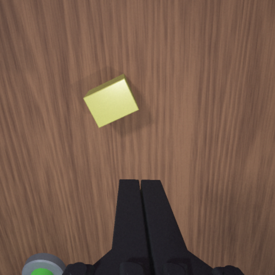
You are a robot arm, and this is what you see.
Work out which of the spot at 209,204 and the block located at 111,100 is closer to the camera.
the block located at 111,100
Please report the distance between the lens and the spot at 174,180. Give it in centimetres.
44.0cm
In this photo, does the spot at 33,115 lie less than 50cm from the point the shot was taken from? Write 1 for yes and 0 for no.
1
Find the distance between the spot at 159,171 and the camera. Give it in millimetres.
430mm
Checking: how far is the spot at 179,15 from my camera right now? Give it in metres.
0.342m
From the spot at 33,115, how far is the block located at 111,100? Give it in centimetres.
15.3cm
